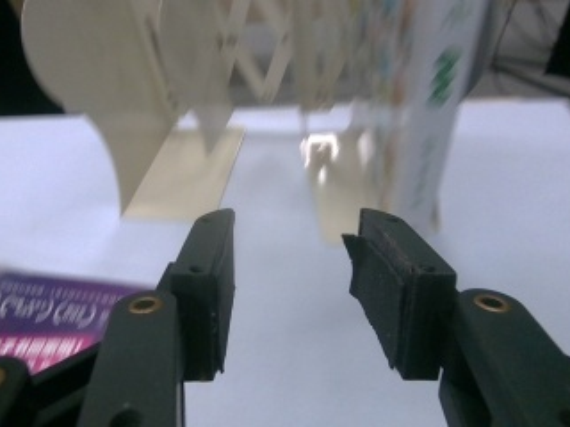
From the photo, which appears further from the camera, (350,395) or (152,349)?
(350,395)

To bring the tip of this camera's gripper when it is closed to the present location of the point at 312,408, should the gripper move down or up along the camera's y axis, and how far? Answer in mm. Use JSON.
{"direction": "down", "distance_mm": 98}

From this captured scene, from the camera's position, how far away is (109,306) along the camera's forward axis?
0.246 meters

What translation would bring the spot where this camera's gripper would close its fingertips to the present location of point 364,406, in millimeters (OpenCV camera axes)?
(41, 96, 99)

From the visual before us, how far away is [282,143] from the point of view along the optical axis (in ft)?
1.260

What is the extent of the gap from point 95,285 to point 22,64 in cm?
141.9

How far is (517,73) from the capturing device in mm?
1644

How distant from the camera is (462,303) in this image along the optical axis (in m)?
0.071

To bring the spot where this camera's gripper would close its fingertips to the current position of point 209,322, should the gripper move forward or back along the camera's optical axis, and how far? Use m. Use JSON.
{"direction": "back", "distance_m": 0.041}

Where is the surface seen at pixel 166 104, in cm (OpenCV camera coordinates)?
(-12.4, -11.5, 39.8)

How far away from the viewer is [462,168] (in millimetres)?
331

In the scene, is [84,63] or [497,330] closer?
[497,330]

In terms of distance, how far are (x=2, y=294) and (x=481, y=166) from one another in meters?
0.382

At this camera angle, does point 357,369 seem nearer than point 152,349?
No

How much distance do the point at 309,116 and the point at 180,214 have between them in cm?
17.3

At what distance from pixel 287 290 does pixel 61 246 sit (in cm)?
19.7

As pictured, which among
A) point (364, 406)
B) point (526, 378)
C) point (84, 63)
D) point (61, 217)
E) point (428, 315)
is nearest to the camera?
point (526, 378)

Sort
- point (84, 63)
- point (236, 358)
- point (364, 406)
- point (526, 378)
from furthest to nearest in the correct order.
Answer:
point (84, 63)
point (236, 358)
point (364, 406)
point (526, 378)

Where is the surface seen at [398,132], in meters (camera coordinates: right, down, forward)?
(0.053, -0.038, 0.186)

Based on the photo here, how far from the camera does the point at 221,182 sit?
349mm

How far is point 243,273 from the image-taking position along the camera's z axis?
0.914 ft

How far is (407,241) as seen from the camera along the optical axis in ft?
0.278

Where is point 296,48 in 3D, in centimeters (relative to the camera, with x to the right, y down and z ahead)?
(0.9, -13.9, 32.8)

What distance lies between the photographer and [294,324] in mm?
248

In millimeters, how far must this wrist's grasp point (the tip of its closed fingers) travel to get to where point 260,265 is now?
173

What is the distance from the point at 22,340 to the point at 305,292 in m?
0.185

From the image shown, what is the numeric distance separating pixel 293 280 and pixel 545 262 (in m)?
0.166
